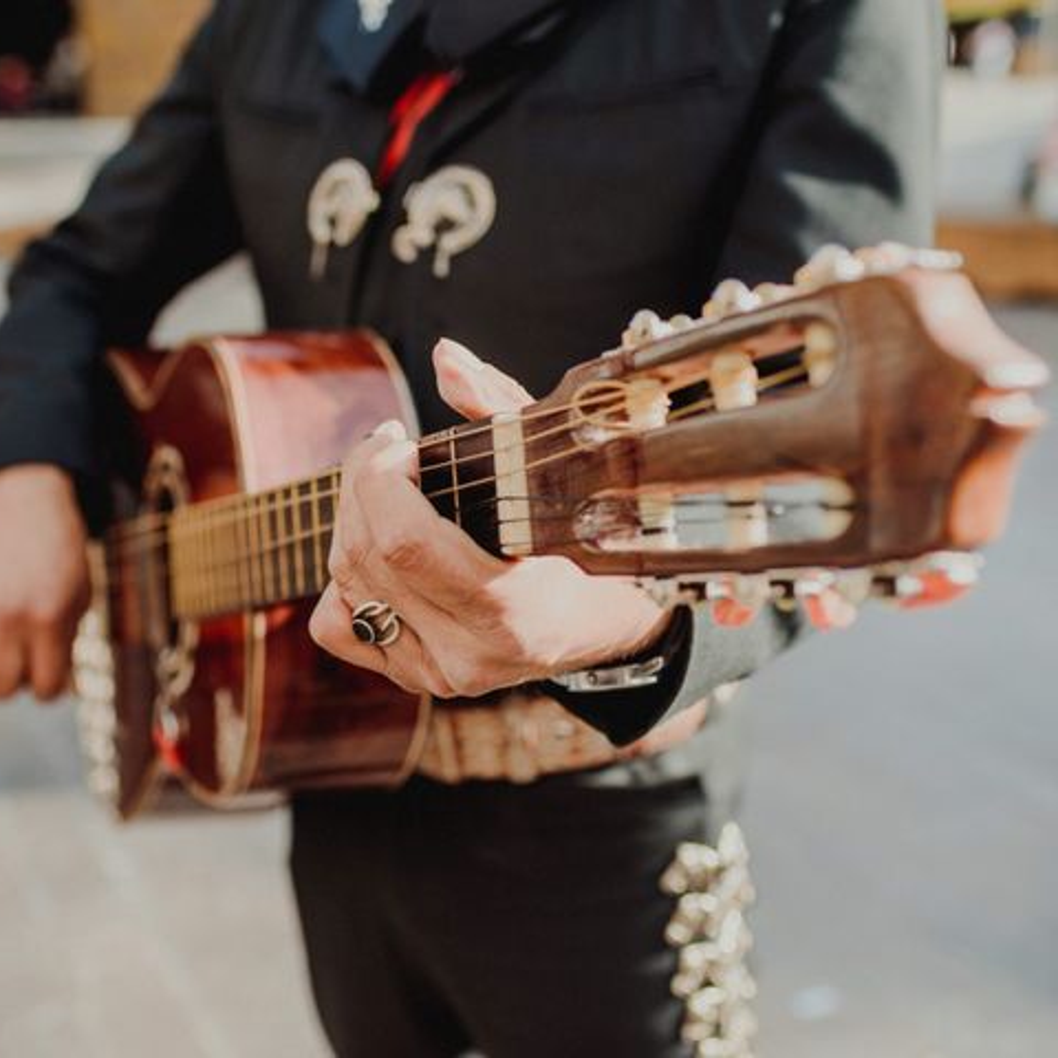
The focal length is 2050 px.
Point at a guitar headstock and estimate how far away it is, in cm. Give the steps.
Position in the image: (787, 444)
Endpoints: (501, 501), (1043, 382)
Size in pixels = √((1043 - 501)² + (501 - 382)²) = 555 px
True size ≈ 20.4 cm
Distance = focal length × true size / size in pixels = 2050 × 20.4 / 555 = 75.4 cm
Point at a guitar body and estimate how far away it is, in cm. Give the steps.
Position in the image: (265, 655)
Endpoints: (243, 796), (252, 338)
Size in pixels = √((252 - 243)² + (796 - 338)²) = 458 px
True size ≈ 26.4 cm
Distance = focal length × true size / size in pixels = 2050 × 26.4 / 458 = 118.2 cm
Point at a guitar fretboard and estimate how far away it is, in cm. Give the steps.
Position in the image: (296, 530)
Endpoints: (159, 574), (494, 472)
Size in pixels = √((494 - 159)² + (574 - 472)²) = 350 px
True size ≈ 19.0 cm
Distance = focal length × true size / size in pixels = 2050 × 19.0 / 350 = 111.3 cm
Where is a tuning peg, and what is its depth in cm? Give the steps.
Position in the image: (907, 258)
Endpoints: (858, 258), (964, 261)
Size in pixels = √((964 - 858)² + (261 - 258)²) = 106 px
True size ≈ 3.7 cm
Distance = focal length × true size / size in pixels = 2050 × 3.7 / 106 = 71.6 cm
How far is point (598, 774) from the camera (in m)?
1.133
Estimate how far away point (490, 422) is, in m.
0.887
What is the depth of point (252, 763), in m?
1.181
